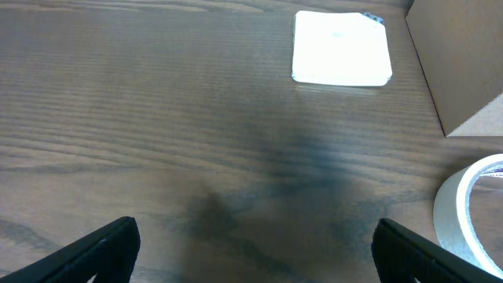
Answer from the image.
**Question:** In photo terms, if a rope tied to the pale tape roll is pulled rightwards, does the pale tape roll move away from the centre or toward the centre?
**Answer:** away from the centre

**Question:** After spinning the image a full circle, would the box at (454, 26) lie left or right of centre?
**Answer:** right

